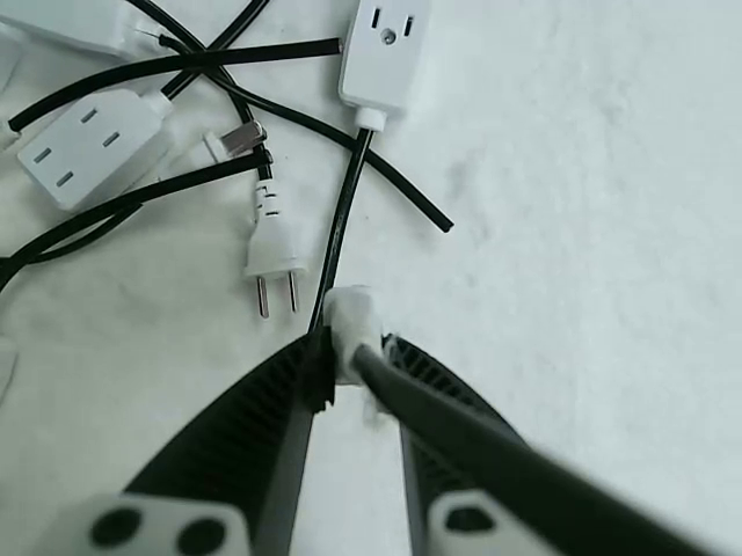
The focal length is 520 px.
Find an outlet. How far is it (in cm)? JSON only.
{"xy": [107, 141], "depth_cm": 18.9}
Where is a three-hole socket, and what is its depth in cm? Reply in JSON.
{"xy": [390, 37], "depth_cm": 18.9}
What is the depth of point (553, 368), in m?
0.203
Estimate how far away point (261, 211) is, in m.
0.205
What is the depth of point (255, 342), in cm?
20.5
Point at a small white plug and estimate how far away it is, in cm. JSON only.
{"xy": [274, 260], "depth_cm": 20.2}
